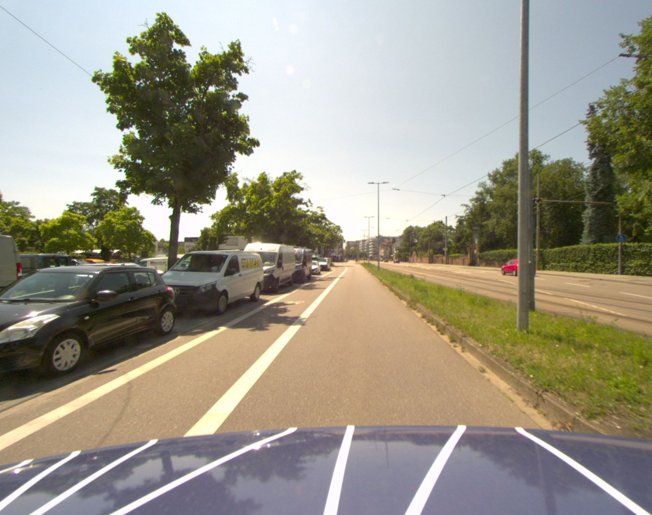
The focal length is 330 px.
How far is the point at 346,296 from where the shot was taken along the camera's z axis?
1460 centimetres

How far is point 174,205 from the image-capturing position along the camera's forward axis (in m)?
14.9

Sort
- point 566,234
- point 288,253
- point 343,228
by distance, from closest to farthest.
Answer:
point 288,253, point 566,234, point 343,228

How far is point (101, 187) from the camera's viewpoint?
2216 inches

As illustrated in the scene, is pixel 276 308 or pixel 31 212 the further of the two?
pixel 31 212

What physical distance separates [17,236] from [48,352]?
214ft

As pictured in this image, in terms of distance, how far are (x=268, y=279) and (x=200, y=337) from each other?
796 cm

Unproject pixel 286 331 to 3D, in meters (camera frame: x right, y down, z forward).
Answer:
(-0.88, 1.76, 7.84)

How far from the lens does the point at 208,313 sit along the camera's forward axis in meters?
9.30

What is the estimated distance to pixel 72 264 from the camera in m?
16.1

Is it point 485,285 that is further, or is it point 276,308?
point 485,285

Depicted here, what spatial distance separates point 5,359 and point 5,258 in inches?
441

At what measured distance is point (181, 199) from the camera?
1225 cm

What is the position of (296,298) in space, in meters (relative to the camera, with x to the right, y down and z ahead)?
(-1.20, 1.80, 14.42)

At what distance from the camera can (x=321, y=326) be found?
8.36m

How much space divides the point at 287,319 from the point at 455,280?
60.0 ft

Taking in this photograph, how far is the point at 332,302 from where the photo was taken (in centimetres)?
1277

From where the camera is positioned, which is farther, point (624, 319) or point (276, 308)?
point (276, 308)

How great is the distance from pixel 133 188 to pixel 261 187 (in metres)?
7.11

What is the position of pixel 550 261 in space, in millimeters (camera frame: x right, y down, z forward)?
(23295, 405, 32219)

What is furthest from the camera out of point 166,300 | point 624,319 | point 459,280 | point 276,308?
point 459,280

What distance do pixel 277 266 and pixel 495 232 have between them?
42.2m

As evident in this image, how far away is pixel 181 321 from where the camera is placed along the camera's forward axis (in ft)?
31.1
